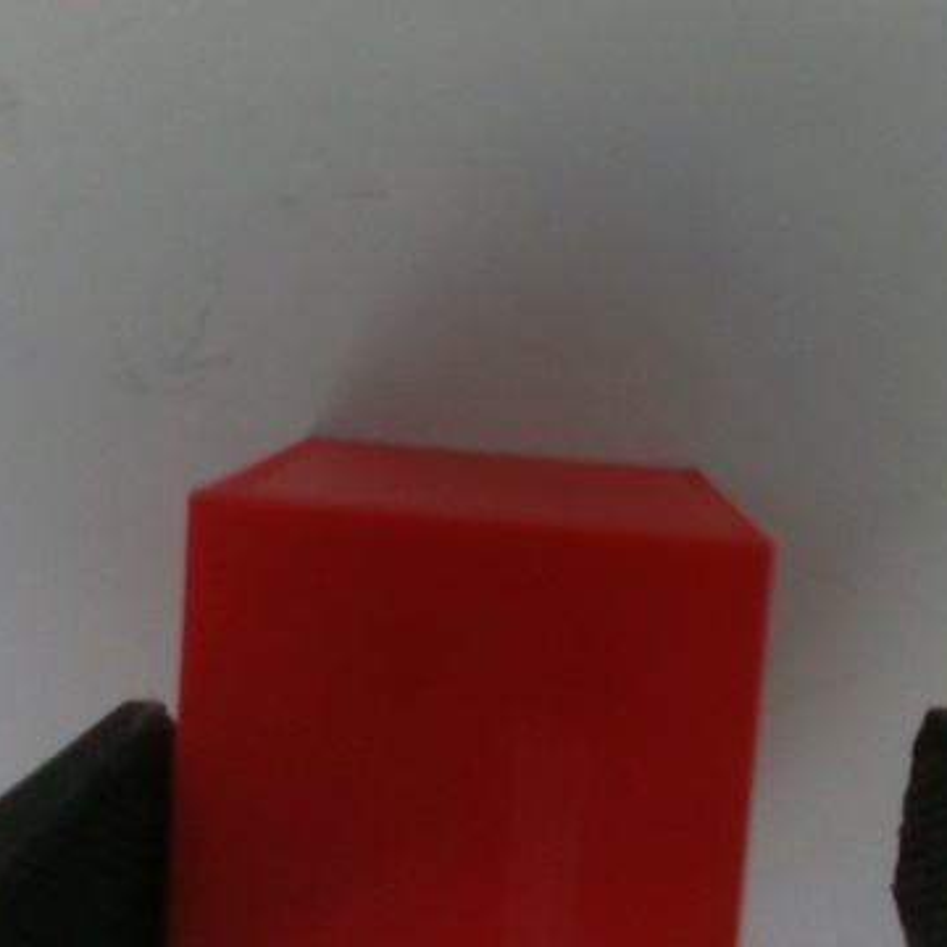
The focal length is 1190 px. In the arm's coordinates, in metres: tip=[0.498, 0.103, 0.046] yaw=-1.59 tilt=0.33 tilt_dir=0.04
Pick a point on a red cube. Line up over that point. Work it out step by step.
Red cube: at (474, 619)
Going straight down, the gripper lands at: (534, 800)
Offset right in the picture ≈ -0.005 m
Offset up in the picture ≈ 0.021 m
Picture right, in the arm's axes = (cos(yaw), sin(yaw)) = (cos(-1.59), sin(-1.59)) = (-0.019, -1.000)
Picture up, in the arm's axes = (-sin(yaw), cos(yaw)) = (1.000, -0.019)
Move = offset right × picture right + offset up × picture up = -0.005 × (-0.019, -1.000) + 0.021 × (1.000, -0.019) = (0.021, 0.005) m
Goal = tip + move = (0.498, 0.103) + (0.021, 0.005) = (0.519, 0.108) m
Distance to move = √(0.021² + 0.005²) = 0.022 m
Lined up before the move (within 0.02 m)? 0.022 ≥ 0.02, so no
